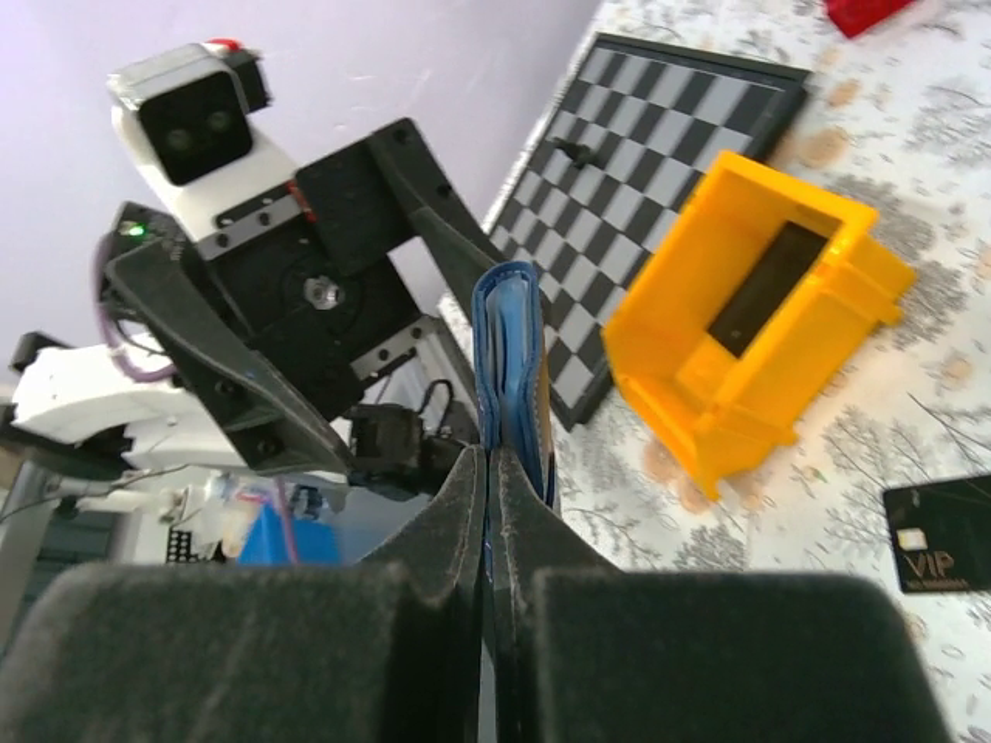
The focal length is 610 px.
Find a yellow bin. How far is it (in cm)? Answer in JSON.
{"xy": [728, 333], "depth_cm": 42.5}
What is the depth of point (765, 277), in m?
0.41
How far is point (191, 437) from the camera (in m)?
0.52
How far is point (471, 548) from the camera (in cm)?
8.3
